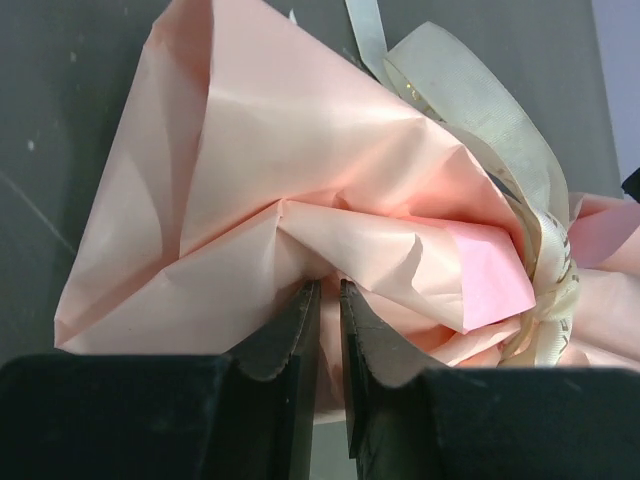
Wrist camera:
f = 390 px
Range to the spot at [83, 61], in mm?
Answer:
113 millimetres
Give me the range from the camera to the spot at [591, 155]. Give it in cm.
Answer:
42.0 centimetres
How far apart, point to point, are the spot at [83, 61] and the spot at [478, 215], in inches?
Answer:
5.4 inches
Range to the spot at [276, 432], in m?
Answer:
0.058 metres
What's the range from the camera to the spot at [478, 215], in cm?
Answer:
14.4 centimetres
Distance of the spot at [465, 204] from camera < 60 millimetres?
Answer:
No
